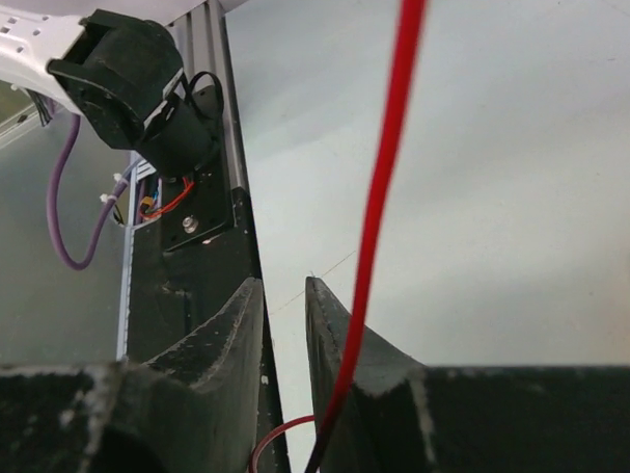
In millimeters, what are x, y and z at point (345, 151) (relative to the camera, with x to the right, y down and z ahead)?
(24, -69, 363)

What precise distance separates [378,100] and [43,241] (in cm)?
38.9

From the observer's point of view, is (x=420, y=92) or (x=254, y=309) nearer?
(x=254, y=309)

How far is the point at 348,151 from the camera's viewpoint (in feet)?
1.186

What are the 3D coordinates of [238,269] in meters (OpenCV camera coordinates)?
(-0.060, 0.025, 0.341)

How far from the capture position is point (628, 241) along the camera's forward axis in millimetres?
249

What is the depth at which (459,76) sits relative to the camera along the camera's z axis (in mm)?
355

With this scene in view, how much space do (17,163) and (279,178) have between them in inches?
17.99

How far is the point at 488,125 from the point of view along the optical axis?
1.052 feet

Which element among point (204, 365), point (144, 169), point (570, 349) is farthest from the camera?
point (144, 169)

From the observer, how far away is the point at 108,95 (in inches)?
12.14

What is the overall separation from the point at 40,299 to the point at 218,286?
0.217 m

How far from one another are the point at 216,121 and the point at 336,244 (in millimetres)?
202

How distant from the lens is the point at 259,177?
0.388m

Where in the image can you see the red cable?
[375, 192]

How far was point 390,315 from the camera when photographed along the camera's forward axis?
280 mm

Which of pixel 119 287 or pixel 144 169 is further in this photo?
pixel 144 169

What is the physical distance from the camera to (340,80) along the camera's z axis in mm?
408
